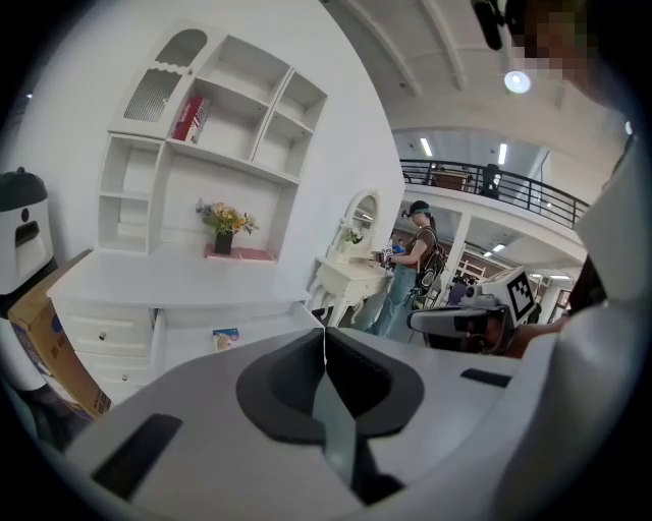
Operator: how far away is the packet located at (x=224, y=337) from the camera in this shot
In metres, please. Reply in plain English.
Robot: 0.42 m or so.
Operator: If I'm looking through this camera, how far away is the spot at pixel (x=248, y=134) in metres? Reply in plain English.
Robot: About 0.72 m.
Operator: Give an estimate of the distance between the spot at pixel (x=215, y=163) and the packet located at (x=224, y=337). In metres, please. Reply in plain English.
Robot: Around 0.89 m, point to point.
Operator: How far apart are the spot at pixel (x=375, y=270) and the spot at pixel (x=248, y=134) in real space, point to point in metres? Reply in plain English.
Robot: Approximately 1.63 m.
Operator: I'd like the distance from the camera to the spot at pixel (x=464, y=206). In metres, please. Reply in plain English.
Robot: 2.72 m.
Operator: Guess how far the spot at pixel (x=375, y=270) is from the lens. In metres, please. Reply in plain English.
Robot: I'd estimate 1.64 m.
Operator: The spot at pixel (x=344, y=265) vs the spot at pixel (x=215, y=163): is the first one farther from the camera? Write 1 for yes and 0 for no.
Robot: 1
